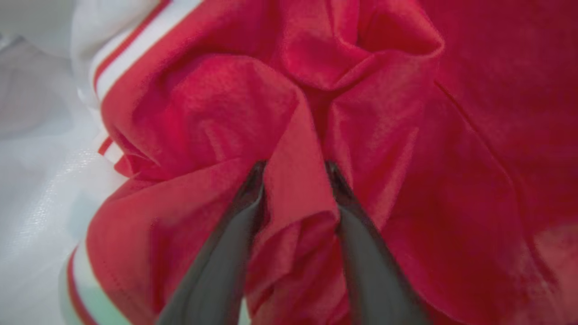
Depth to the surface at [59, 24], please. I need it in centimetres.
about 7.7 centimetres

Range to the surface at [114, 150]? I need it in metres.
about 0.125 metres

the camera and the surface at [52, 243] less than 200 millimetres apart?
yes

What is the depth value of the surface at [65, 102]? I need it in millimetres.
about 103 millimetres

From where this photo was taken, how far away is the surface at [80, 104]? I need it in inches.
about 4.3 inches

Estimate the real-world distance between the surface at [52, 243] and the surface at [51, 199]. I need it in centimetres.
about 2.6 centimetres

